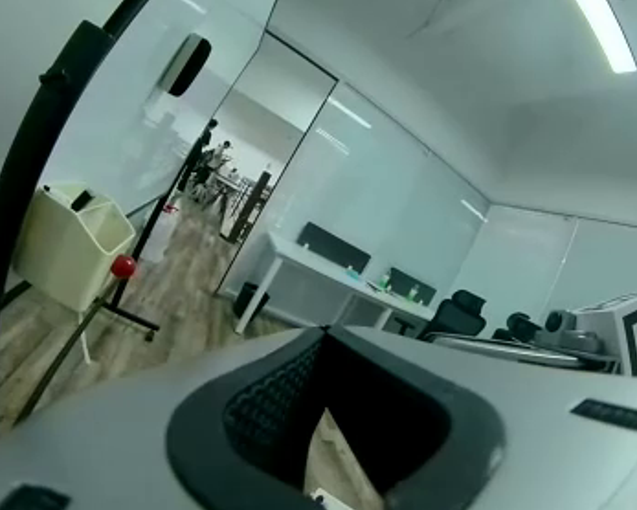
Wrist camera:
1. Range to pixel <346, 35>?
Roughly 2.06 meters from the viewpoint.
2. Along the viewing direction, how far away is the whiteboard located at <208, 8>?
Estimated at 0.33 meters.
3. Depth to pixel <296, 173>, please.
2.39 meters from the camera.
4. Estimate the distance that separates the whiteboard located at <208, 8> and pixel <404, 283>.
approx 2.97 meters
